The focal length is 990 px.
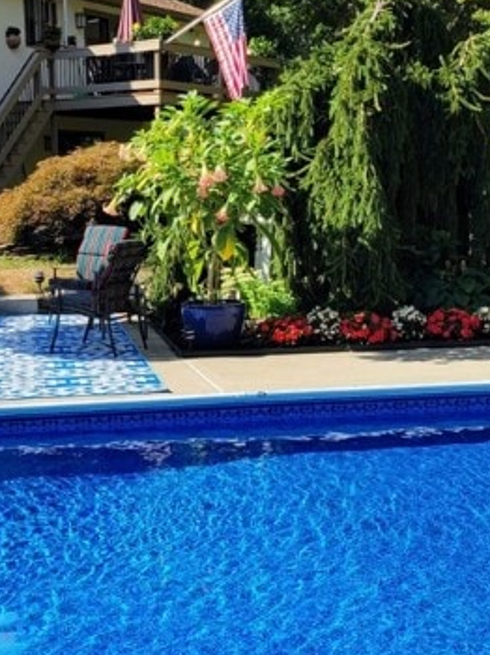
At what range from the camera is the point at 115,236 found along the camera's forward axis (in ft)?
38.8

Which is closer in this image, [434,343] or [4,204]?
[434,343]

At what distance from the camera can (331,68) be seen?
38.7ft

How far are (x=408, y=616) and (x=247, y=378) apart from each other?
13.8 feet

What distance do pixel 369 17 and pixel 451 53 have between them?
1.10m

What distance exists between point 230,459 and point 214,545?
67.9 inches

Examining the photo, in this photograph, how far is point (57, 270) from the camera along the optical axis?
49.2 ft

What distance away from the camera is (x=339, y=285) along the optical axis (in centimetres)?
1135

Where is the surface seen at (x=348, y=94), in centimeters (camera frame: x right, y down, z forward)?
(114, -260, 1135)

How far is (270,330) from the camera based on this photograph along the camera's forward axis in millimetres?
11119

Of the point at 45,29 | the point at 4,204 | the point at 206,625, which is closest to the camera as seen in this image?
the point at 206,625

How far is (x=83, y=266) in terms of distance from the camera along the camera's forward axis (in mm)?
12122

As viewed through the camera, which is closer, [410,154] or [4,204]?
[410,154]

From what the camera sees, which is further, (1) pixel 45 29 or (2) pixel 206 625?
(1) pixel 45 29

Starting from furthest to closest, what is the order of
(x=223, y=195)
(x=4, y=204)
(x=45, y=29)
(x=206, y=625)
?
1. (x=45, y=29)
2. (x=4, y=204)
3. (x=223, y=195)
4. (x=206, y=625)

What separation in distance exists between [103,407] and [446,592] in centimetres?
353

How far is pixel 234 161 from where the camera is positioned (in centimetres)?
1063

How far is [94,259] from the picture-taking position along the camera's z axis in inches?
472

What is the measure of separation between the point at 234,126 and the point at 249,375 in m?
3.14

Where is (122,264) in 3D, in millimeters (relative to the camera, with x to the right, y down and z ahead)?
(-1355, -687, 10861)

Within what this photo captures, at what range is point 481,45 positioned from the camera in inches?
466

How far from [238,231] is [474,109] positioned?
10.1ft

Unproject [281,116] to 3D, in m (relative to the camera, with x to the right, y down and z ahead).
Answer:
(0.41, -2.44, 11.73)
